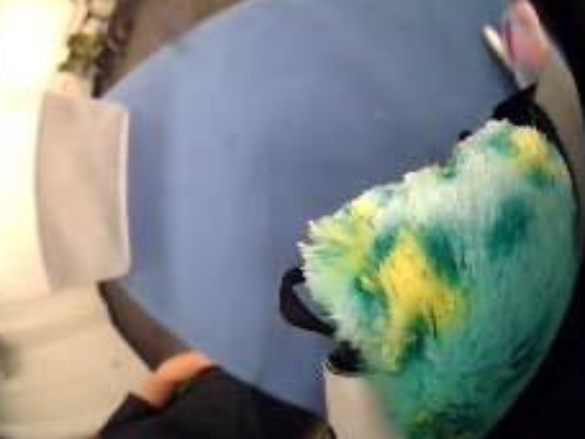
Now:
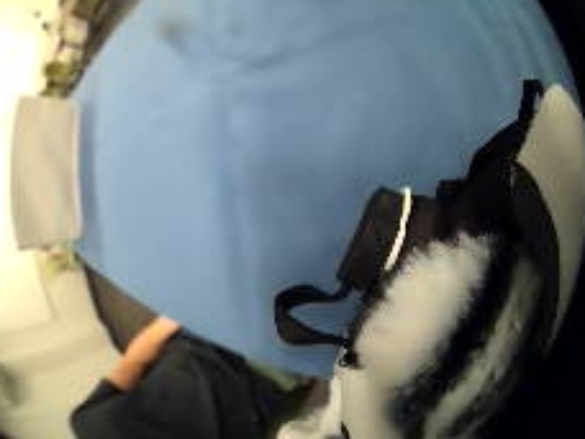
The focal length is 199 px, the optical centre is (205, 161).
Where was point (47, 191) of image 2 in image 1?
[95, 231]
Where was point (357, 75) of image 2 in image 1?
out of view
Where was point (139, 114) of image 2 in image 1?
[285, 206]
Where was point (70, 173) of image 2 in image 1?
[123, 207]
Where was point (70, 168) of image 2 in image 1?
[123, 201]
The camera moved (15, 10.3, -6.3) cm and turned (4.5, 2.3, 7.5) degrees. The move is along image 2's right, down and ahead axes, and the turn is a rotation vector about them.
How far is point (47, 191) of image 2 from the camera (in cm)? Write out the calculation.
In image 1: (95, 231)
Lens distortion: too large to triangulate
Depth ≈ 34.3 cm
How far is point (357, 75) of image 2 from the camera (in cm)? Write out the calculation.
In image 1: out of view, so can't triangulate
Depth ≈ 9.0 cm
